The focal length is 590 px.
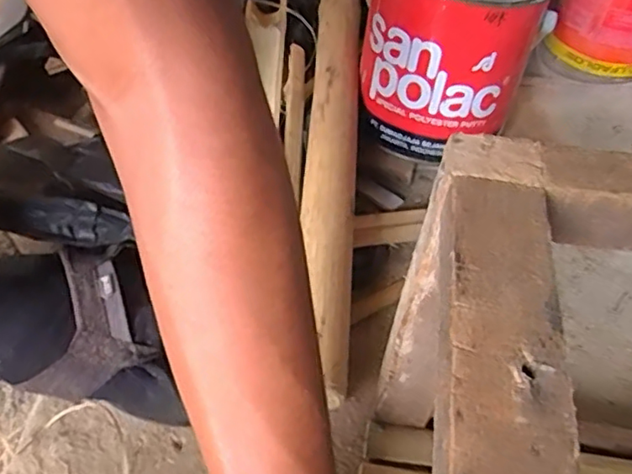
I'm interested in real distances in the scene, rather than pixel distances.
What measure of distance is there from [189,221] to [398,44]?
1.063ft

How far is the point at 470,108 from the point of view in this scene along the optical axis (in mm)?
505

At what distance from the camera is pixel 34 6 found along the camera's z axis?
0.21 metres

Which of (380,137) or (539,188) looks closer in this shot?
(539,188)

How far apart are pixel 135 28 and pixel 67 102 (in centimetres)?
46.5

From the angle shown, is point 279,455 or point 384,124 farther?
point 384,124

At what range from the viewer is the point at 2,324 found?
0.40 meters

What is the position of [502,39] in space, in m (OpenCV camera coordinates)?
(0.151, -0.159, 0.460)

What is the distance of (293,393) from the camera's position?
0.26m

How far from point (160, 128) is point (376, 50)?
33.6 cm

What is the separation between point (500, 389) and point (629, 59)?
69.4 centimetres

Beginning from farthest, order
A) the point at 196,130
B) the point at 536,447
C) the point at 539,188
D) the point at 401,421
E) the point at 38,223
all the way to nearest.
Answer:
the point at 38,223 > the point at 401,421 > the point at 196,130 > the point at 539,188 > the point at 536,447

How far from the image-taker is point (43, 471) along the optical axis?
404 millimetres

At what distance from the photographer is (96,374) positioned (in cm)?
38.8

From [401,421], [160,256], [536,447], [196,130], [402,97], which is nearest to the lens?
[536,447]

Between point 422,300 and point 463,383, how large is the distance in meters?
0.11

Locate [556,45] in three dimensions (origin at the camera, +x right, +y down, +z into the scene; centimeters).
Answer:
(30.4, -24.1, 71.6)

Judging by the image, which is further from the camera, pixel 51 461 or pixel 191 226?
pixel 51 461

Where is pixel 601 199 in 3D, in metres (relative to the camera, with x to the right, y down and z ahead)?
(0.097, -0.013, 0.194)

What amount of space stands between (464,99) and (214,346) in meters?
0.34

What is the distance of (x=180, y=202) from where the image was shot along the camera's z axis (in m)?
0.22

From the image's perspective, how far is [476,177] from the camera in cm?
19.5

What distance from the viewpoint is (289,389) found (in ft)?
0.84
